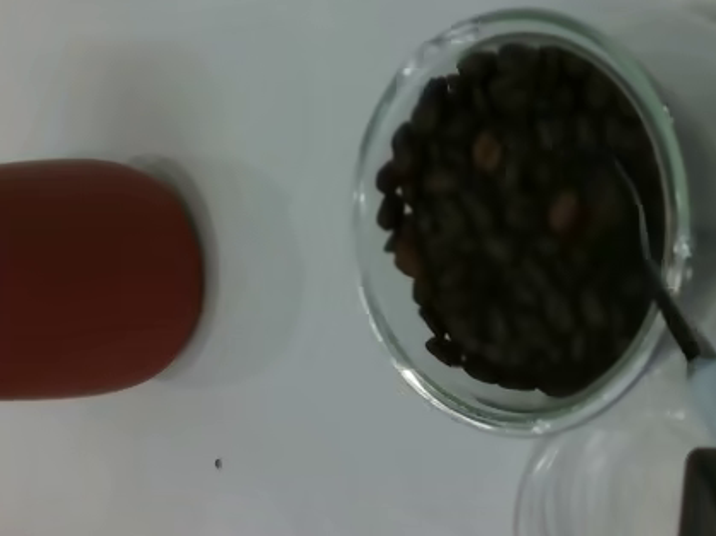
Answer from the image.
Is the distance from the camera to the spot at column 501, row 77 smaller than the distance from the camera to the spot at column 651, row 381? Answer in JSON.
Answer: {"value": true}
Camera distance of the spot at column 293, row 101, in inches? Answer in JSON.
Answer: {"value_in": 14.5}
How far is the spot at column 501, row 77 to the spot at column 651, row 381, in inches? Answer in JSON.
Answer: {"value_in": 4.1}
Report the depth value at the spot at column 469, row 190. I need it in inches. Answer in JSON.
Answer: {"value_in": 8.8}
